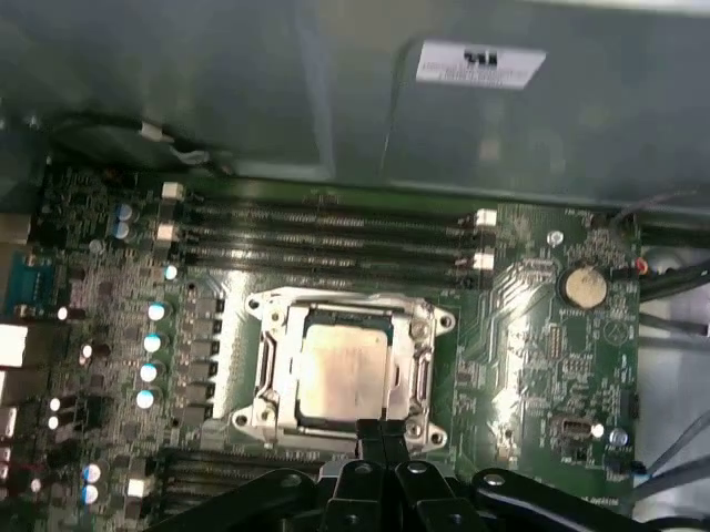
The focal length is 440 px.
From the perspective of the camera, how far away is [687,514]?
0.22 meters

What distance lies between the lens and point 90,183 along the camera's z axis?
222mm

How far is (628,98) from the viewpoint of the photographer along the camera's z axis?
0.12 metres

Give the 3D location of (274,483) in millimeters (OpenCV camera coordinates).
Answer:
(-19, 51, 105)

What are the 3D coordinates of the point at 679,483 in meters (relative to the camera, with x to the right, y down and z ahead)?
(0.131, 0.085, 0.174)

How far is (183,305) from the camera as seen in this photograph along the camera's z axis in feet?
0.71

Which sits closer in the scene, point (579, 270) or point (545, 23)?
point (545, 23)

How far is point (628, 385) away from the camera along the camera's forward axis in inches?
8.39

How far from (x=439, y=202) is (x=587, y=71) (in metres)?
0.11

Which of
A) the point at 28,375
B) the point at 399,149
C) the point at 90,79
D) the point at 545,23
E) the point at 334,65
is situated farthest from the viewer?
the point at 28,375

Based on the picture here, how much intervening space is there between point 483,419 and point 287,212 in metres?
0.14

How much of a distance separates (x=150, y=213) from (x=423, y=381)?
0.16 meters

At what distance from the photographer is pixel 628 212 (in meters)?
0.21

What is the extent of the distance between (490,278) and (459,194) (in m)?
0.05

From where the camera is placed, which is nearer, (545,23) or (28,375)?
(545,23)

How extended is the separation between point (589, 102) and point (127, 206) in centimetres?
19.8

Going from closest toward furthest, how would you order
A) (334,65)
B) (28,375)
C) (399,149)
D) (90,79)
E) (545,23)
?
1. (545,23)
2. (334,65)
3. (90,79)
4. (399,149)
5. (28,375)

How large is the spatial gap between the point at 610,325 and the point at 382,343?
0.11 meters

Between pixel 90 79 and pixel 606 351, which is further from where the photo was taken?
pixel 606 351

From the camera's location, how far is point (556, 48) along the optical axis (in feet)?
0.34

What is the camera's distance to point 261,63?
123mm

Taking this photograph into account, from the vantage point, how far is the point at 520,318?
215 mm

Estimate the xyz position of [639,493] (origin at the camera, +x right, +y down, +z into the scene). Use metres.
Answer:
(0.124, 0.096, 0.188)
